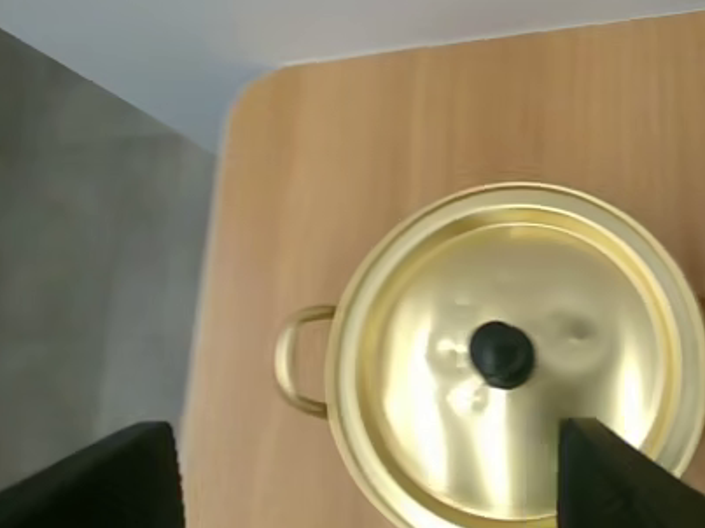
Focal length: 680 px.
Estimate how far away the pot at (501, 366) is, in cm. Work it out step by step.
Real size ≈ 17.2 cm
Edge pixels: (366, 496), (661, 246)
Apparent size = √((661 − 366)² + (496 − 246)²) = 387 px
Depth = focal length × real size ÷ apparent size = 680 × 17.2 ÷ 387 = 30.2 cm
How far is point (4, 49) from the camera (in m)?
1.81
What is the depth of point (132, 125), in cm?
158.1
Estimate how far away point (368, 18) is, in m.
0.42
